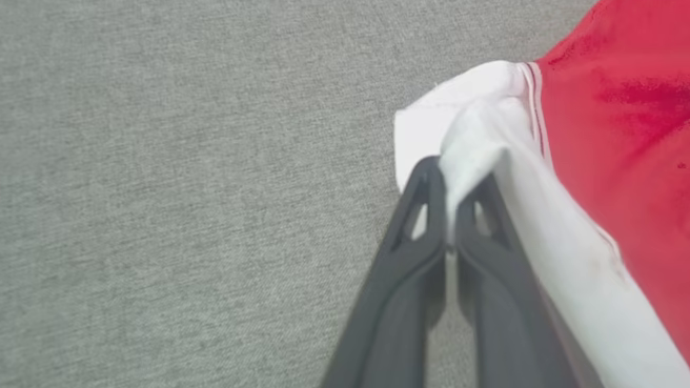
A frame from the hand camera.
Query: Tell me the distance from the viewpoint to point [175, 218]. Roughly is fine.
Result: 21 cm.
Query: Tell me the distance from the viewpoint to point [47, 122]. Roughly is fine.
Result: 23 cm.
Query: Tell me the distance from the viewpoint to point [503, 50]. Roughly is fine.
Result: 24 cm.
